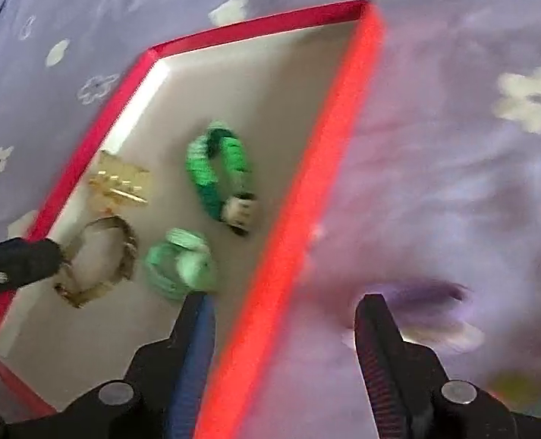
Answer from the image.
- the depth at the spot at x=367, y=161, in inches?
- approx. 9.0 in
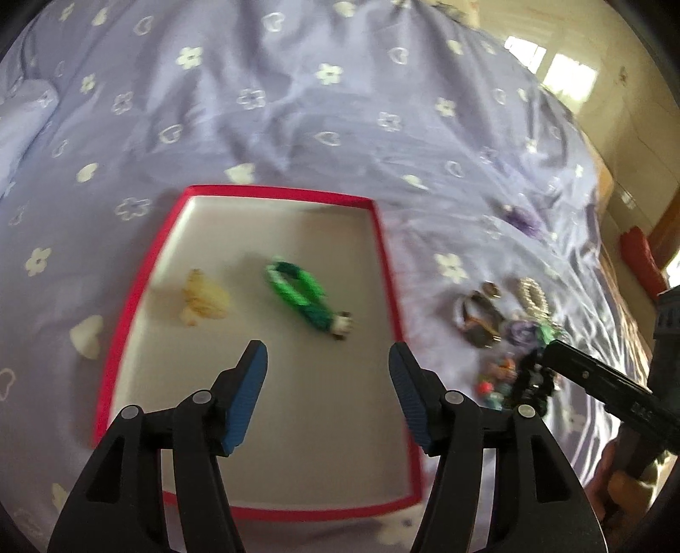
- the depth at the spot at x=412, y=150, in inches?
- approx. 15.8 in
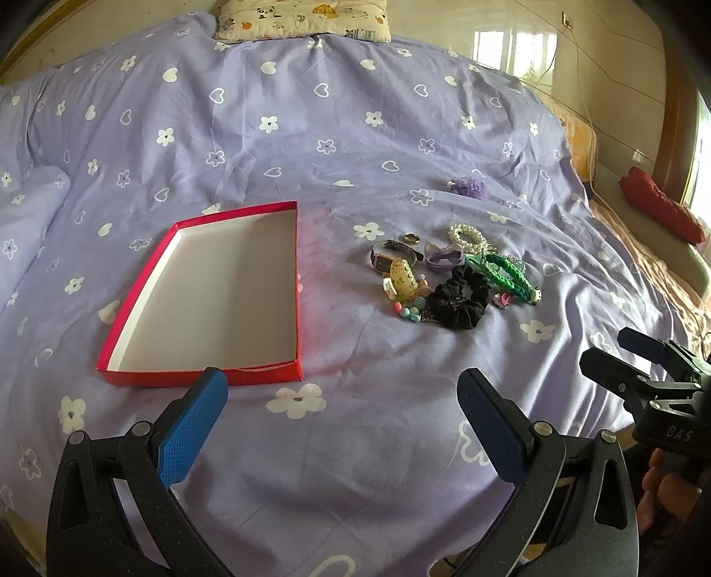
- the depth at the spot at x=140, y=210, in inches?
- approx. 16.7 in
